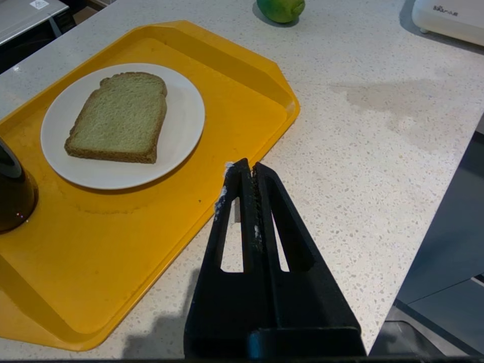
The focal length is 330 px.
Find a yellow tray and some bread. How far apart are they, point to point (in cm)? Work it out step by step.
Yellow tray: at (53, 279), depth ≈ 32.6 cm
Bread: at (116, 129), depth ≈ 38.9 cm
Offset in the image plane ≈ 16.5 cm
Depth offset = 38.9 - 32.6 = 6.3 cm
Total distance = √(offset in the image plane² + depth offset²) = √(16.5² + 6.3²) = 17.7 cm
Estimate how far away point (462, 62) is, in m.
0.488
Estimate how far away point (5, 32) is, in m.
1.444
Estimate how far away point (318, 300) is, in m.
0.080
